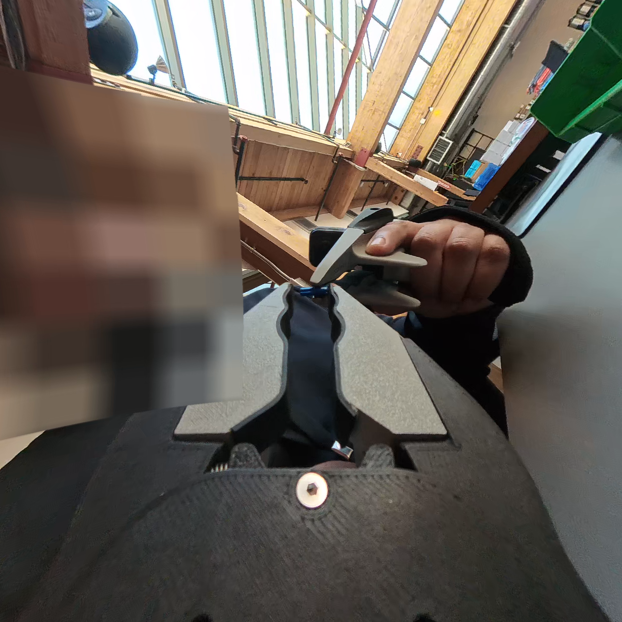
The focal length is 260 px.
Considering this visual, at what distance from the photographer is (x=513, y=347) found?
20.7cm

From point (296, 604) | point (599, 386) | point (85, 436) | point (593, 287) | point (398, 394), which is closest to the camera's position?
point (296, 604)

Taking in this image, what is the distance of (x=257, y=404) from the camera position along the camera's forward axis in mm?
70

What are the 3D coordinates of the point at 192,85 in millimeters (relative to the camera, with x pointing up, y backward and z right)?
(2821, -3263, -1484)

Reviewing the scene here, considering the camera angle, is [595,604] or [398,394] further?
[398,394]

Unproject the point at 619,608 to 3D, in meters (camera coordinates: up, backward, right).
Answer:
(-0.080, -0.070, 0.083)

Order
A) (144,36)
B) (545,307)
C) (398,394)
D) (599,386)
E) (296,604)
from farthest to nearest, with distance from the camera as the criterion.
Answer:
1. (144,36)
2. (545,307)
3. (599,386)
4. (398,394)
5. (296,604)

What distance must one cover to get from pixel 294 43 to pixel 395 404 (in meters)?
6.50

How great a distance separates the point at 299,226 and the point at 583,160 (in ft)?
15.08

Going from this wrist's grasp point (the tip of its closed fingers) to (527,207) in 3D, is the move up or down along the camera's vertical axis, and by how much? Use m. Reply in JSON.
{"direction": "up", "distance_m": 0.174}

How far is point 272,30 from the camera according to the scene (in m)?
4.17

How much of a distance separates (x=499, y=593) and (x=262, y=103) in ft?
17.89

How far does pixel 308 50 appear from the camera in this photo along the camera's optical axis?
4.89 meters

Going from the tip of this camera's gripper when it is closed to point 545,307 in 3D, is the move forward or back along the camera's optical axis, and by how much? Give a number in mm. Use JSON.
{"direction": "forward", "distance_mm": 50}

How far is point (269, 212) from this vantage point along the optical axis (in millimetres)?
4540

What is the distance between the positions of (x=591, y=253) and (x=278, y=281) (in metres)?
0.96

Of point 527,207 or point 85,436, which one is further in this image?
point 527,207

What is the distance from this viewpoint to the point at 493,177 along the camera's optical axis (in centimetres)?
57.2

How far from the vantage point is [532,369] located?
0.17m

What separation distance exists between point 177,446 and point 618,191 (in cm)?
36.2

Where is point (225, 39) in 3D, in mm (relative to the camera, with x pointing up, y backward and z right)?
(3571, -3426, -1125)

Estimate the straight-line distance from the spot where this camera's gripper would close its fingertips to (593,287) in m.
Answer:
0.18

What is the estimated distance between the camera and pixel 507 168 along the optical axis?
55.6 centimetres

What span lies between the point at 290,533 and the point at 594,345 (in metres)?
0.18

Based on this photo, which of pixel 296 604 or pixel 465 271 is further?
pixel 465 271

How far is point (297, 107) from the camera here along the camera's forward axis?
191.16 inches

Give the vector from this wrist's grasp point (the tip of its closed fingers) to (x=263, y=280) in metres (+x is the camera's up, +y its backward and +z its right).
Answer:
(0.398, -3.324, -0.628)
